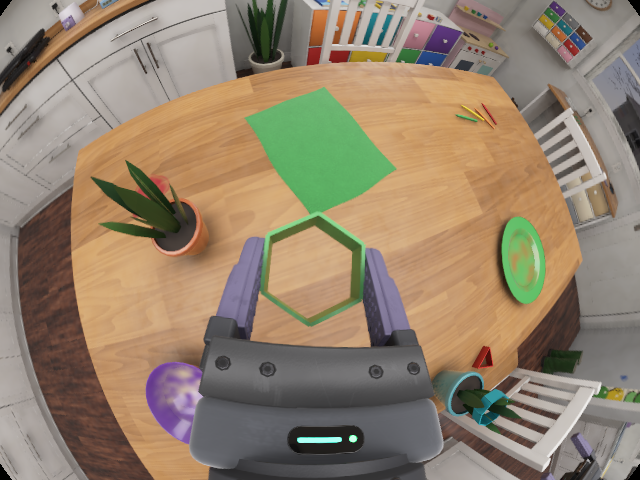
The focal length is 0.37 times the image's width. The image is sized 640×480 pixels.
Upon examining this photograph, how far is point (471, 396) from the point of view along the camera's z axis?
0.805 feet

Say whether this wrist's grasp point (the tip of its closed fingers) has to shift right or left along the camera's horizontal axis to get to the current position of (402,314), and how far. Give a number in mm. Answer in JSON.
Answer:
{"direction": "right", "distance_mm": 38}

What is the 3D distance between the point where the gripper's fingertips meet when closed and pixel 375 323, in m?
0.052

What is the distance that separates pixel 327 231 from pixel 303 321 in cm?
5.4

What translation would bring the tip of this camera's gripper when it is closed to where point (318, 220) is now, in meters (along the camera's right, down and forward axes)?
(0.003, -0.019, 0.001)

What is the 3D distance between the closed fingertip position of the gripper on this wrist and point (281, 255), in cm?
24.8

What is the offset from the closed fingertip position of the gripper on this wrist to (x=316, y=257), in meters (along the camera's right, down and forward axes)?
(-0.002, 0.020, 0.247)

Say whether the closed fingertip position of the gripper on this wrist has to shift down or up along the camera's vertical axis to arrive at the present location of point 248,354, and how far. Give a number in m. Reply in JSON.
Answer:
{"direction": "down", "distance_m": 0.025}

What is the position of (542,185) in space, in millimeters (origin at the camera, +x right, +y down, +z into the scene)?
(750, -184, 525)

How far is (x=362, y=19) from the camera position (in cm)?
65.5

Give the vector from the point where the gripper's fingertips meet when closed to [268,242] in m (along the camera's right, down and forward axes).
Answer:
(-0.023, -0.007, -0.013)

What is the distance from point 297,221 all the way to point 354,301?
0.050 m

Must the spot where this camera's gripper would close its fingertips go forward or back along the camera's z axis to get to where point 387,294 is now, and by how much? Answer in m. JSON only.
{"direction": "back", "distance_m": 0.030}

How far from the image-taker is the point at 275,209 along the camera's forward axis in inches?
15.20

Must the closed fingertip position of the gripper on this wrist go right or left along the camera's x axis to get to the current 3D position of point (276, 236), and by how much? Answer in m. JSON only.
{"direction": "left", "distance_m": 0.020}

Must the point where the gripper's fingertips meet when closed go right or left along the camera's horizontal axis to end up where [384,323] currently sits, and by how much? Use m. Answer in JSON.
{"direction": "right", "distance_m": 0.030}

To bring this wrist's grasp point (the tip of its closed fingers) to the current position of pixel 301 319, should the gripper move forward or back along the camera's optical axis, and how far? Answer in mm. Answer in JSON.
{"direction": "back", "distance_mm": 19}

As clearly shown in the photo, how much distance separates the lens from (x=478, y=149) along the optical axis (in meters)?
0.494

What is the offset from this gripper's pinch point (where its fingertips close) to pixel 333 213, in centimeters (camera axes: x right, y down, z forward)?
(2.6, -5.3, 26.8)

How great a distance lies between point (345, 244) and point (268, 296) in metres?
0.055
